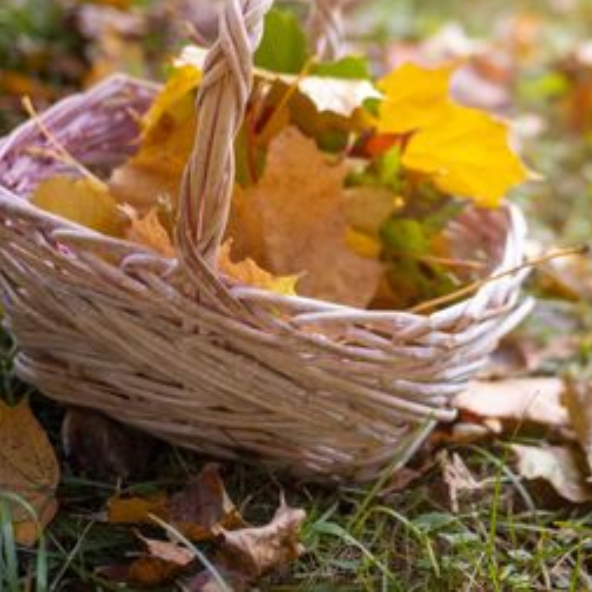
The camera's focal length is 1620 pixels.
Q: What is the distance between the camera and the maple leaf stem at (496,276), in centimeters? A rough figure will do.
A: Roughly 97 cm from the viewpoint.
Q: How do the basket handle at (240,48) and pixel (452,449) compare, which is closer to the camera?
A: Going with the basket handle at (240,48).
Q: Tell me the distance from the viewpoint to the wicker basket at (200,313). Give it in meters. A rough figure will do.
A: Roughly 0.88 m.
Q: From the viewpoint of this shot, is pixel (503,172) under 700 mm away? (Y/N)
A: N
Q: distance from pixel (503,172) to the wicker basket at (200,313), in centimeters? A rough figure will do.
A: 26 cm or so.
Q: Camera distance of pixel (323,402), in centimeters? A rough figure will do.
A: Roughly 92 cm.
